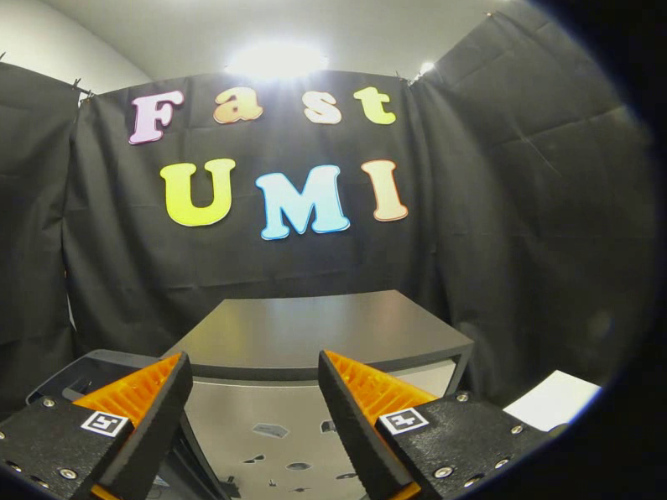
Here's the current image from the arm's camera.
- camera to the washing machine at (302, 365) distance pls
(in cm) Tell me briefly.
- The washing machine at (302, 365) sits 27.5 cm from the camera.
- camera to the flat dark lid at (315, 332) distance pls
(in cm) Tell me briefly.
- The flat dark lid at (315, 332) sits 36.8 cm from the camera.
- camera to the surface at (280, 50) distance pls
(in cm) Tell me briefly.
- The surface at (280, 50) sits 209.9 cm from the camera.
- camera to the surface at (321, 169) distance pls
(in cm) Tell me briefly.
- The surface at (321, 169) sits 108.2 cm from the camera.
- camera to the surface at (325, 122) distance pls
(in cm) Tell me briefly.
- The surface at (325, 122) sits 111.5 cm from the camera.
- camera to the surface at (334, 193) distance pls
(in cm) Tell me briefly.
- The surface at (334, 193) sits 108.0 cm from the camera.
